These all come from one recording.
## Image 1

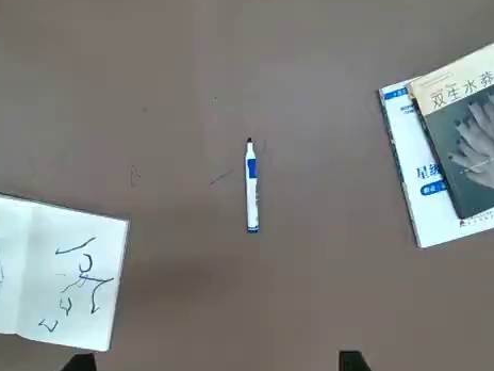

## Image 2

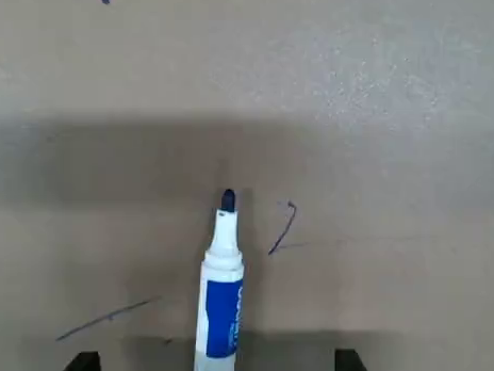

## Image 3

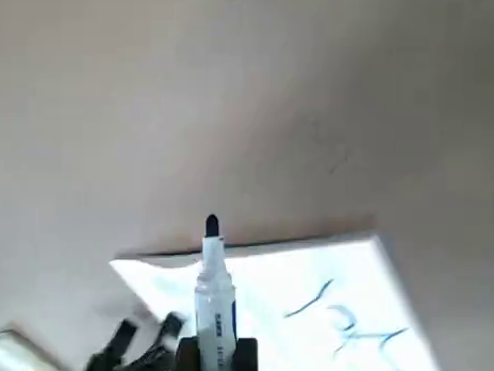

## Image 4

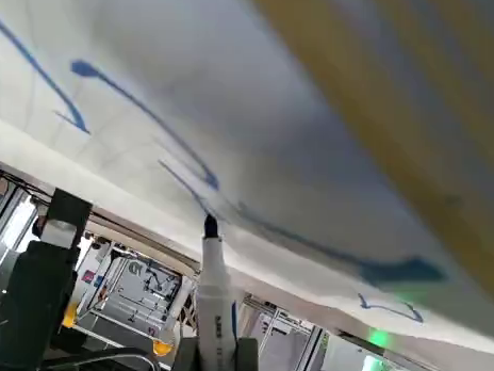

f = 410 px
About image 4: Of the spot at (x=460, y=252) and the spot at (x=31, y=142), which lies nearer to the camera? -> spot at (x=460, y=252)
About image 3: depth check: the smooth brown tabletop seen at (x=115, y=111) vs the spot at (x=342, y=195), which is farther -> smooth brown tabletop seen at (x=115, y=111)
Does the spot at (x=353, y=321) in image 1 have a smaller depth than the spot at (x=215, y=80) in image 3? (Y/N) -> N
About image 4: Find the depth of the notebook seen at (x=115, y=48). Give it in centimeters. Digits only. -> 5.3
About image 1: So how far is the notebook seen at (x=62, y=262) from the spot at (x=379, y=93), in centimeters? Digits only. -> 52.6
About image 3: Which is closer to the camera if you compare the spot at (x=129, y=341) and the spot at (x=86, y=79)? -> spot at (x=86, y=79)
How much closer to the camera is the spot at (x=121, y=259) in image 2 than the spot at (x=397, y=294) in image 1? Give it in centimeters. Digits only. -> 46.6
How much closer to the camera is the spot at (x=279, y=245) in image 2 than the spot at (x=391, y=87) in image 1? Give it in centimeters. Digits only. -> 43.2
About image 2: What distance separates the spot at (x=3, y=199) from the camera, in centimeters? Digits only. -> 14.8
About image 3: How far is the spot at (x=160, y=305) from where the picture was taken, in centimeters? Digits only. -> 44.3
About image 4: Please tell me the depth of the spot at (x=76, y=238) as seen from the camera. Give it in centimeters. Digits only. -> 22.4
